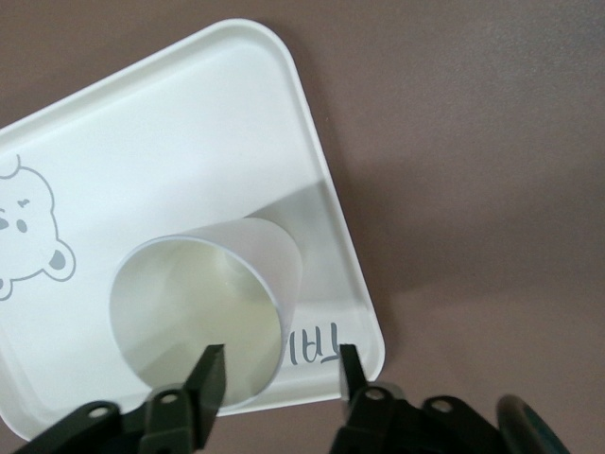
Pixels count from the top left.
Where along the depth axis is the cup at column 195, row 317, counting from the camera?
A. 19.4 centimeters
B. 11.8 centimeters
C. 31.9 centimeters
A
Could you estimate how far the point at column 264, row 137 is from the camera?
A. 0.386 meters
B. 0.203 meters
B
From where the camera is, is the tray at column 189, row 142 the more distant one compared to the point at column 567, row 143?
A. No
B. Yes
B
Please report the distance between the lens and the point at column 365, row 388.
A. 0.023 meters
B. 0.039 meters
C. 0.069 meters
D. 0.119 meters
D
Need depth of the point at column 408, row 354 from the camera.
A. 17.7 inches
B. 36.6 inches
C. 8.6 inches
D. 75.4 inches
C
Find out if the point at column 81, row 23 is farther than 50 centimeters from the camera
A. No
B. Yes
A
